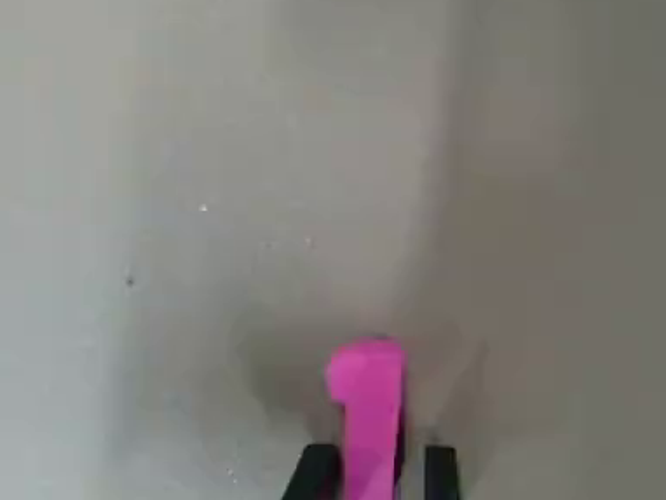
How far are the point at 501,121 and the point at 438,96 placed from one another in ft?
0.05

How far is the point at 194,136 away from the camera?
15.5 cm

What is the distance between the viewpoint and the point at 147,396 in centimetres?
16.6

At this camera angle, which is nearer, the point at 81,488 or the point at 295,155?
the point at 295,155

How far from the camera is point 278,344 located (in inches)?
6.26

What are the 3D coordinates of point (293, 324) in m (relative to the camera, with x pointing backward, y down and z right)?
(-0.158, 0.017, -0.009)

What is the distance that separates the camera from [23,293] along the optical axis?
0.545ft

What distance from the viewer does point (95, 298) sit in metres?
0.16

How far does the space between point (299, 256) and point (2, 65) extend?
0.253 feet

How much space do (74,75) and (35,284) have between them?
4.9 centimetres

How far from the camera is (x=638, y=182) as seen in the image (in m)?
0.14

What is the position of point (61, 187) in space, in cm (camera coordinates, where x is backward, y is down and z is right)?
(-16.1, -1.4, -6.0)

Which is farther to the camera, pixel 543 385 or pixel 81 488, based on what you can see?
pixel 81 488

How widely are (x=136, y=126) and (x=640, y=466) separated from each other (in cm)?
13.9

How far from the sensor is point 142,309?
0.16 meters

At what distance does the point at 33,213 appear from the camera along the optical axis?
163 millimetres

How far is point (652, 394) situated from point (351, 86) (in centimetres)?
9.8

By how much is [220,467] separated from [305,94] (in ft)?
0.30

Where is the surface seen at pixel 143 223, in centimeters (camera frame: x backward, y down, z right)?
(-15.9, -0.6, -4.2)

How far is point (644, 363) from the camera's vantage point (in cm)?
14.7
